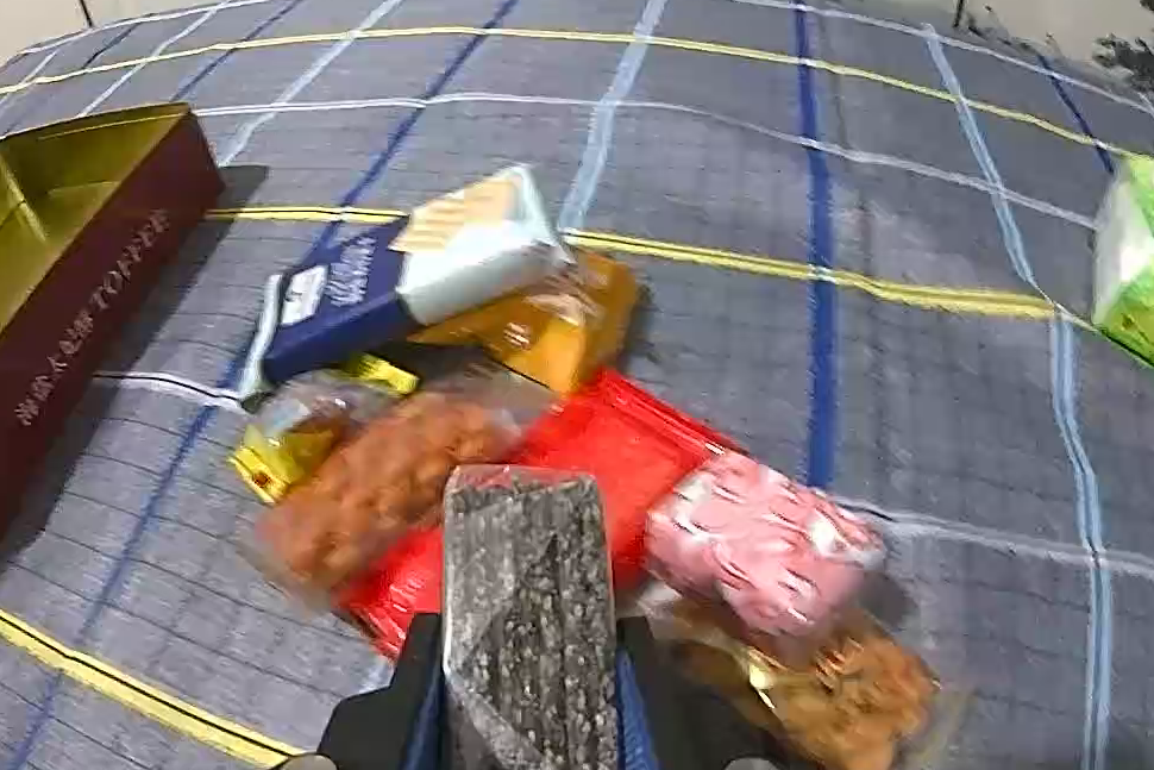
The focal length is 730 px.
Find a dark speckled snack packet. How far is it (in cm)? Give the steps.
Position in the image: (524, 539)
Edges: (444, 655), (614, 655)
Span in pixels = 614 - 444 = 170 px
Physical span: about 2.6 cm
Distance = focal length * physical span / span in pixels = 730 * 2.6 / 170 = 11.2 cm
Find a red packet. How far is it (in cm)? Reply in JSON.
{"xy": [615, 431], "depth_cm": 21.3}
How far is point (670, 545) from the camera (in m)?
0.17
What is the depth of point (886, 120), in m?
0.34
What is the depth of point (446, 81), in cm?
39.0
